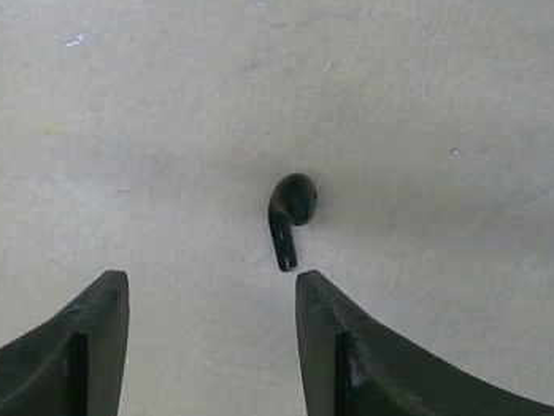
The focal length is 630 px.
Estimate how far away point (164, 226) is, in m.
0.203
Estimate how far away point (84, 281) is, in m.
0.214
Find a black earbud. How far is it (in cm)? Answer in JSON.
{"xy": [292, 202], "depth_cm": 18.4}
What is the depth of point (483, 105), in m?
0.176
